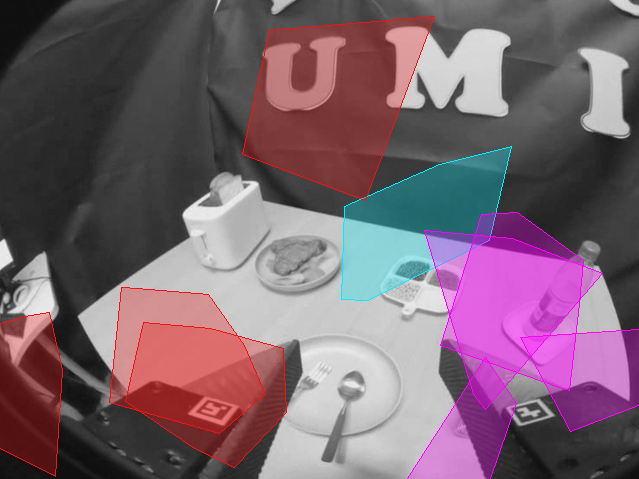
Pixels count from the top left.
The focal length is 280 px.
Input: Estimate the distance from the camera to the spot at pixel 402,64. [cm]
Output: 60.3
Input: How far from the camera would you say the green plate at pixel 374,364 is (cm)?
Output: 38.4
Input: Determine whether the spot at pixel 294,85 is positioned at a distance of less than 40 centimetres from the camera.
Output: no
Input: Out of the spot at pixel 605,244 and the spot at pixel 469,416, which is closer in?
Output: spot at pixel 469,416
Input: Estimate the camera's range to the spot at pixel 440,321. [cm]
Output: 44.9
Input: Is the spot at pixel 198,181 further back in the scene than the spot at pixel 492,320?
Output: yes
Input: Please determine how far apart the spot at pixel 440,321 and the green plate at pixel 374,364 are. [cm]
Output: 15.8
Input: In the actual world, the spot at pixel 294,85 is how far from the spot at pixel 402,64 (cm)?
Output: 36.7
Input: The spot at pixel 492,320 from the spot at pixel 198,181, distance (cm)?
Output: 109.1
